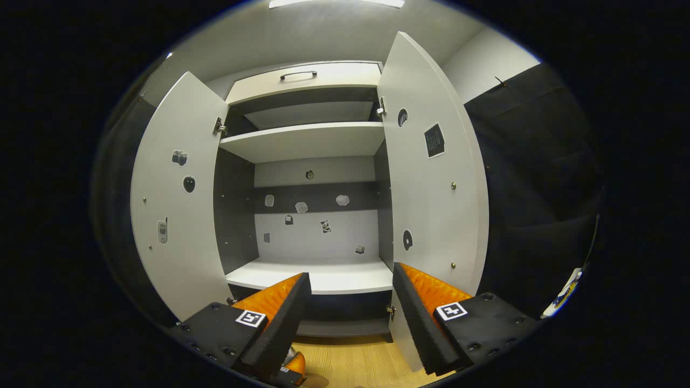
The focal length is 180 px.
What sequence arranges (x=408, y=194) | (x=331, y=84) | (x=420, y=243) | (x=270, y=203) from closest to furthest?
(x=420, y=243) < (x=408, y=194) < (x=331, y=84) < (x=270, y=203)

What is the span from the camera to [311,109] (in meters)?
0.519

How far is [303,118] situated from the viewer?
1.918ft

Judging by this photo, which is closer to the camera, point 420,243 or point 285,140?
point 420,243

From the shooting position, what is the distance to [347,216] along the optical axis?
0.679 metres

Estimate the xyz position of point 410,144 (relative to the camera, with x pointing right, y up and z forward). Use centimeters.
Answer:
(10.4, 9.7, 25.0)

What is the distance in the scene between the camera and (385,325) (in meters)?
0.389

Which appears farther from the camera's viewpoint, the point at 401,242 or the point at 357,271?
the point at 357,271

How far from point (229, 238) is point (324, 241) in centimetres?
36.5

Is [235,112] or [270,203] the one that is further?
[270,203]

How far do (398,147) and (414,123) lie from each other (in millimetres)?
87

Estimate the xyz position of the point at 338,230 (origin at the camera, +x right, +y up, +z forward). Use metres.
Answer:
(-0.030, -0.145, 0.674)

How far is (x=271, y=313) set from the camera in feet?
0.246

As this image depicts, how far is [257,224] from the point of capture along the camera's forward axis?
2.144 ft

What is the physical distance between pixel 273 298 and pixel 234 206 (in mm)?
511

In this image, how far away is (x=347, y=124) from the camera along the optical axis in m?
0.377

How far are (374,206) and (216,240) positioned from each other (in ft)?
1.893

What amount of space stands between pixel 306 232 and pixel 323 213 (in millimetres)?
113

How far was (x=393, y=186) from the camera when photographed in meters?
0.361

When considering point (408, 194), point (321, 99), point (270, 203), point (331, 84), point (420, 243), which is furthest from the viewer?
point (270, 203)

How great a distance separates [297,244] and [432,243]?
57.9 centimetres

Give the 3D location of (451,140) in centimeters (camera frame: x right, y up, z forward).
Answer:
(10.6, 6.6, 14.1)

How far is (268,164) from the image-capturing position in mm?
671
